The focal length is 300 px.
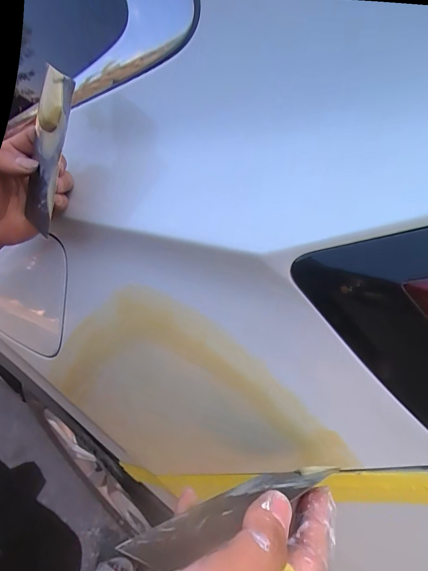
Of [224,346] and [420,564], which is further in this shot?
[420,564]

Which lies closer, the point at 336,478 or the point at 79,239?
the point at 336,478

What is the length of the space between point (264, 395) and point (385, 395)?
0.085 meters

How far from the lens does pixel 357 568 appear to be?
36.4cm

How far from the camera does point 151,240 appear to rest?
0.844ft

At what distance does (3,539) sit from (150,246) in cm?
26.4

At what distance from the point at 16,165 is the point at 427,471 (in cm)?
39.9

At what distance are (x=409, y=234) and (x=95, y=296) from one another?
0.899 feet

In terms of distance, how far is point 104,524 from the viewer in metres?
1.040

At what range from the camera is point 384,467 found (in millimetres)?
214

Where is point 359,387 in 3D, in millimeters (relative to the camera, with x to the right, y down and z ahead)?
(97, 68, 202)

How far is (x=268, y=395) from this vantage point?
23.8cm

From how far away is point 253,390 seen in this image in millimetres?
243

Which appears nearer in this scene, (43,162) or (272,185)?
(43,162)

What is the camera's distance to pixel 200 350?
10.11 inches

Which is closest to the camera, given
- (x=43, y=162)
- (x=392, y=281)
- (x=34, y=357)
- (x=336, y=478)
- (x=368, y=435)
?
(x=392, y=281)

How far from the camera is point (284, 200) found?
1.140ft

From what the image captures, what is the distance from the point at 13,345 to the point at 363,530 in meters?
0.509

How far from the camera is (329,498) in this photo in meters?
0.190

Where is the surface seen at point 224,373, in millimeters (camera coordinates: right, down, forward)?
(8, 73, 252)

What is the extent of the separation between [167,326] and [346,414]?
0.154m

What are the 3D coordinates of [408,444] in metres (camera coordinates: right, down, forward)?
(0.129, 0.105, 0.200)

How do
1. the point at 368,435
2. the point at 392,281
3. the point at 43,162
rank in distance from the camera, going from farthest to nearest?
the point at 43,162 > the point at 368,435 > the point at 392,281
